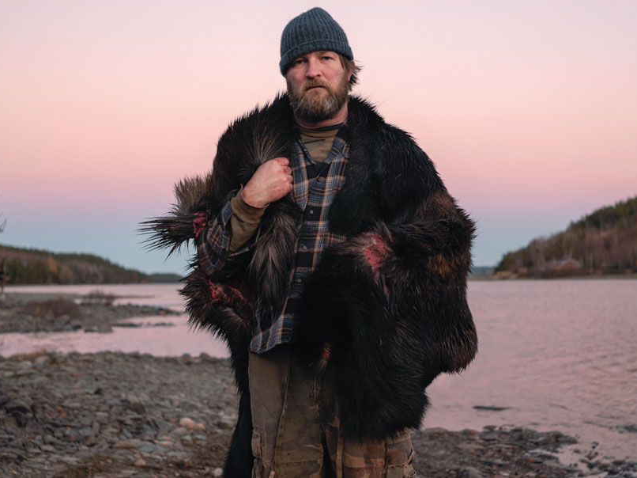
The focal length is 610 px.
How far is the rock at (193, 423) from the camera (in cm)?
783.2
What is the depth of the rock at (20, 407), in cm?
603.5
